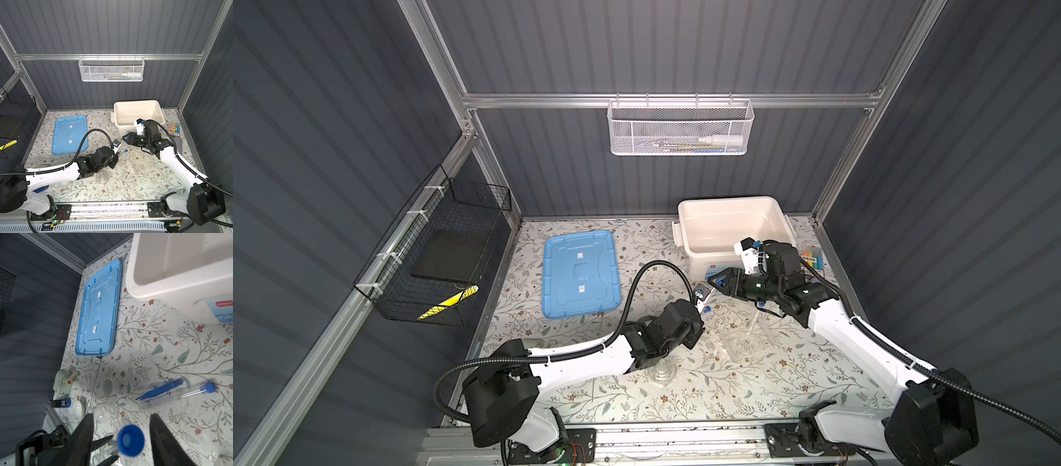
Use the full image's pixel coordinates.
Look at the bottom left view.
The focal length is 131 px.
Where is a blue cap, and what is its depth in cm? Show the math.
Position in the image: (131, 441)
Endpoints: (116, 438), (144, 443)
Apparent span = √((144 - 116)² + (443 - 438)²) = 28 px
Physical span ≈ 1.6 cm
Depth = focal length · physical span / apparent span = 131 · 1.6 / 28 = 7.5 cm
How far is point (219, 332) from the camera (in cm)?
22.7
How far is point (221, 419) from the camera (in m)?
0.20
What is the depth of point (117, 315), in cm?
43.6
